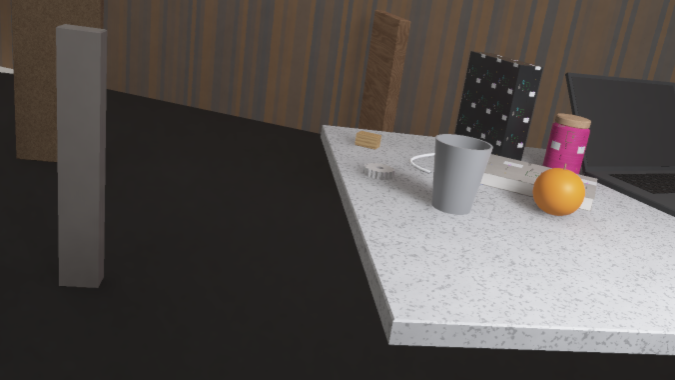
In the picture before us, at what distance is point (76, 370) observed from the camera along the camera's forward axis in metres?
1.808

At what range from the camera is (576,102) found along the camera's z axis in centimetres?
127.2

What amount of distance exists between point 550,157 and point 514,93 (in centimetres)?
15.0

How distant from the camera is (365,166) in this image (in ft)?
3.482

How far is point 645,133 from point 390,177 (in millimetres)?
669

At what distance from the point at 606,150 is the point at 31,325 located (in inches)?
68.48

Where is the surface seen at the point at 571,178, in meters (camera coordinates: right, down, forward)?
(0.365, -0.018, 0.953)

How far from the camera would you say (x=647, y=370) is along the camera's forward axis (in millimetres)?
2158

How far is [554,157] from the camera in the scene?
1222 millimetres

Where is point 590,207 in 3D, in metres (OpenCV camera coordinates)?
(0.428, 0.029, 1.031)

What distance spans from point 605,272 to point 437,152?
0.286 m

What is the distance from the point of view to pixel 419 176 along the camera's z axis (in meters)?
1.094

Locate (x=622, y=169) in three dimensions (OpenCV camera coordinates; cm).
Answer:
(60.5, -4.4, 129.0)

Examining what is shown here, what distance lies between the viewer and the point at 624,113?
1329 mm

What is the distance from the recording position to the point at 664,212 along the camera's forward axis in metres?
1.083

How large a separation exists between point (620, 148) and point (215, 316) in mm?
1433

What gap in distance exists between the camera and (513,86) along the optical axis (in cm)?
120.2
